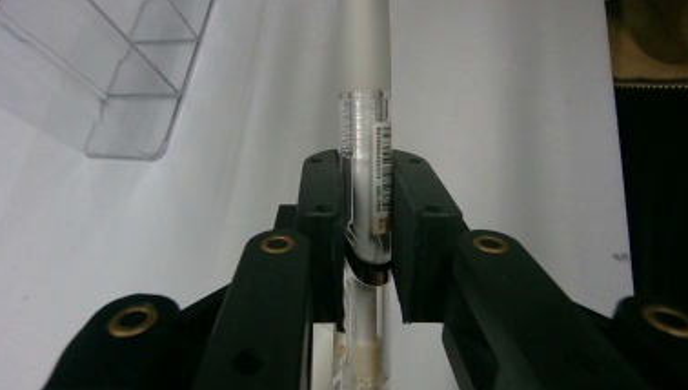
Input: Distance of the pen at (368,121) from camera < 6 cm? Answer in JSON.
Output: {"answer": false}
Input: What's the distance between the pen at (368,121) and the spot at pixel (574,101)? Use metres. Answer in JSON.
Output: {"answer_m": 0.144}
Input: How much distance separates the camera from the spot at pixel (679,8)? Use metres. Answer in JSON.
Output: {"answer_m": 0.218}
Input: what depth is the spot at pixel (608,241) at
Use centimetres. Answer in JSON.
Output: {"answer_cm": 16.2}
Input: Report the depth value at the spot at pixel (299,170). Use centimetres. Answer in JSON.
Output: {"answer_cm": 20.6}
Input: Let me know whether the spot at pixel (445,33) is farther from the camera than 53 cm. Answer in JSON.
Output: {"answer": false}
